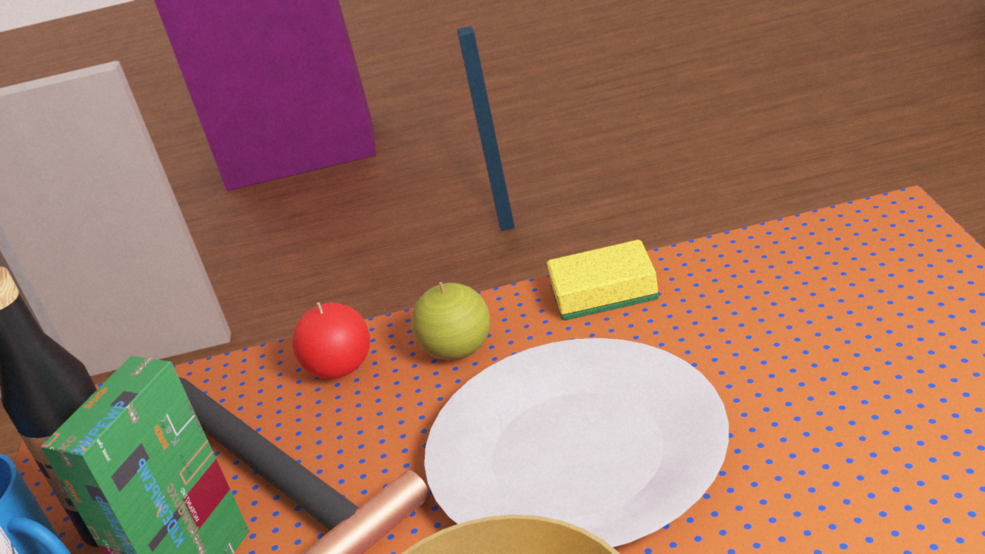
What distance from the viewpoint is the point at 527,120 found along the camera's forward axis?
321.1 centimetres

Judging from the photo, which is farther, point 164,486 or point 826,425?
point 826,425

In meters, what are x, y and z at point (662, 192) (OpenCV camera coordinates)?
(0.437, -0.218, 2.730)

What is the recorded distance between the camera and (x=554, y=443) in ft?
2.639

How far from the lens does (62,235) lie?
2.318 meters

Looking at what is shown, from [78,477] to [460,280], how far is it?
1927mm

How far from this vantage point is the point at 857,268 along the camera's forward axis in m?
0.916

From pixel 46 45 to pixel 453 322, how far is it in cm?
442.2

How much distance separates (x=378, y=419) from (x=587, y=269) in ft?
0.743

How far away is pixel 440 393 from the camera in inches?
34.80

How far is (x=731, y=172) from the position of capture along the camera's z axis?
2746 millimetres

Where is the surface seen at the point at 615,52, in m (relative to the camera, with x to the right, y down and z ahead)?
(0.407, -0.740, 3.499)

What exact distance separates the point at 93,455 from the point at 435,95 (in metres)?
2.929

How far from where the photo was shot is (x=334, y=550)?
731mm

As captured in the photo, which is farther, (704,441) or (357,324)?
(357,324)

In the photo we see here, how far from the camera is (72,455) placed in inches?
25.28

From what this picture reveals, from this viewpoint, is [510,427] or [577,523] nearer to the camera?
[577,523]
